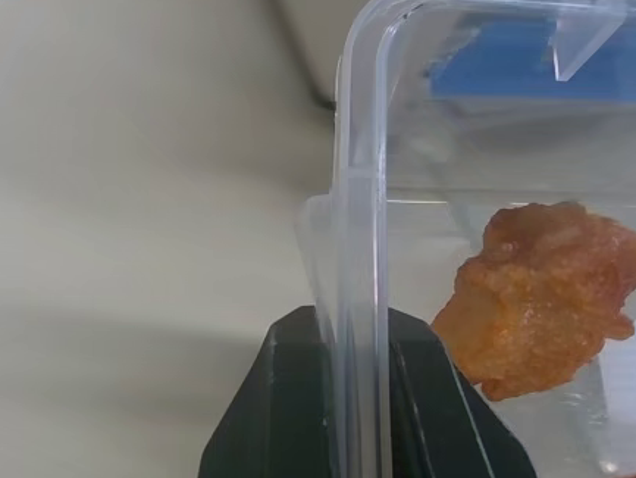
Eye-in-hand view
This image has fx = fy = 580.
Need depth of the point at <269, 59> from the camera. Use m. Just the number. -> 0.227
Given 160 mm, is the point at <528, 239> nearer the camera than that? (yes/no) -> Yes.
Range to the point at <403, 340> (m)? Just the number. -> 0.077
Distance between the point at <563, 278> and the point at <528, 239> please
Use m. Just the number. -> 0.011
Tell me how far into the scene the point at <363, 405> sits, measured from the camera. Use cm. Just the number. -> 7.2
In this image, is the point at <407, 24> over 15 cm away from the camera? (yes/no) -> No.
